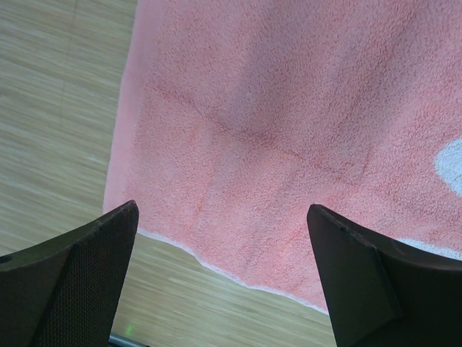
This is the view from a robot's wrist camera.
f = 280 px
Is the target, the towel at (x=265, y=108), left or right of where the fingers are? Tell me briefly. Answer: Right, that's it.
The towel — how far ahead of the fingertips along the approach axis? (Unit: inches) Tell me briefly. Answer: 2.5 inches from the fingertips.
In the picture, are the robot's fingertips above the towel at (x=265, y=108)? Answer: No.
